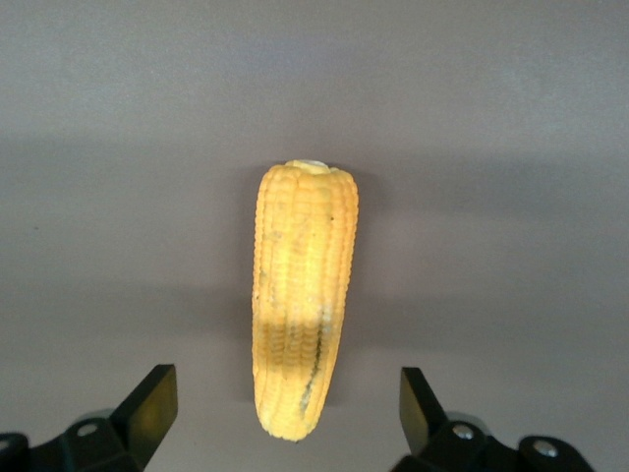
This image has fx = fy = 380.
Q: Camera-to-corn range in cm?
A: 16.8 centimetres.
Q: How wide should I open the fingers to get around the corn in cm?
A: 4.7 centimetres.
